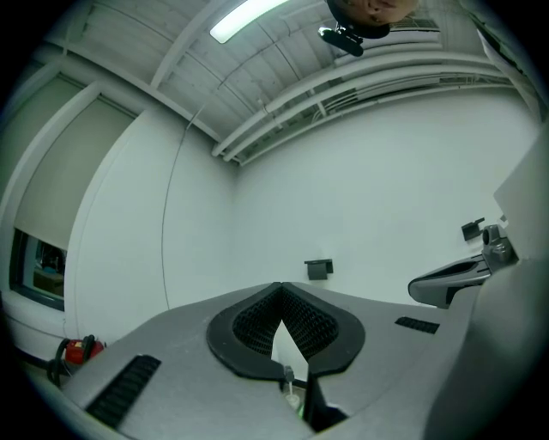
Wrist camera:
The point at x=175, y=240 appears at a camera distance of 1.004 metres.
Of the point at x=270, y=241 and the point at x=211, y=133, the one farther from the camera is the point at x=211, y=133.
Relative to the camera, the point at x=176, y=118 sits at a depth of 1.138 metres.
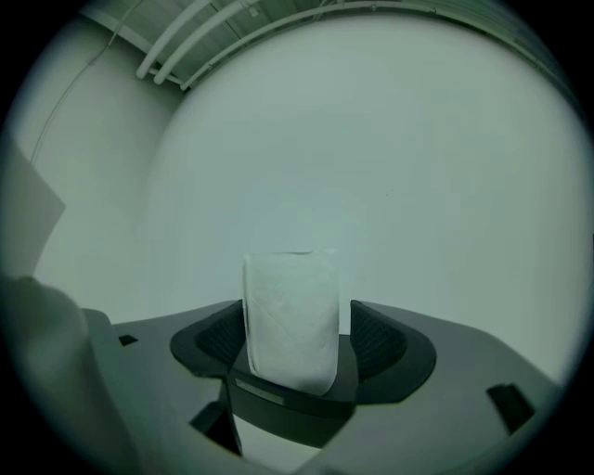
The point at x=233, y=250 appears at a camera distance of 0.244 metres.
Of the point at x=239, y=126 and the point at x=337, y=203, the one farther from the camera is the point at x=239, y=126.
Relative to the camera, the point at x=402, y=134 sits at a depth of 0.165 metres.
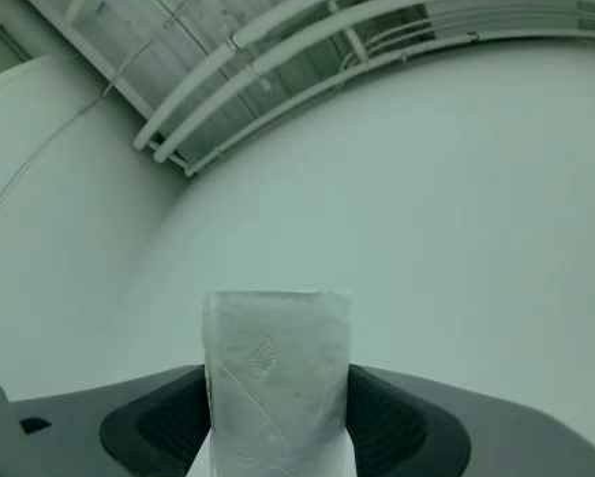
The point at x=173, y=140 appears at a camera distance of 1.153 metres.
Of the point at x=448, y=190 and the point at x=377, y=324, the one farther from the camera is the point at x=448, y=190.
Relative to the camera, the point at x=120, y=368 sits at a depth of 0.465 metres.
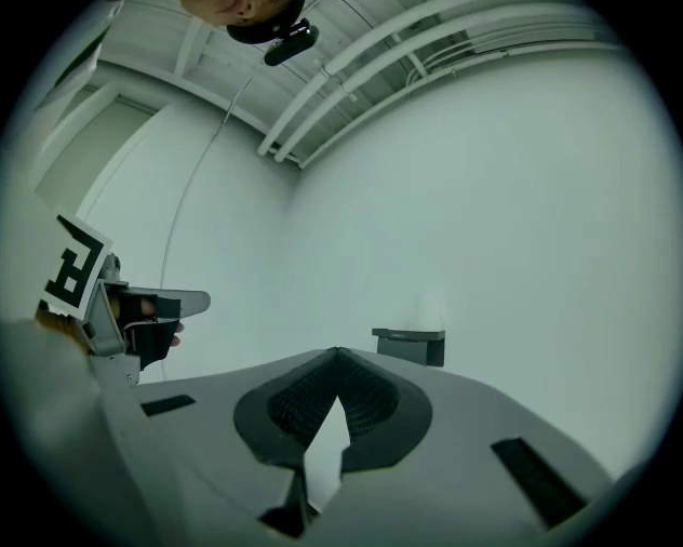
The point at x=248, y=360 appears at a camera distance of 0.986 metres.
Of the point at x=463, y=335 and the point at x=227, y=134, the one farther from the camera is the point at x=227, y=134.
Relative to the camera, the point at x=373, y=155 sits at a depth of 0.842 metres.
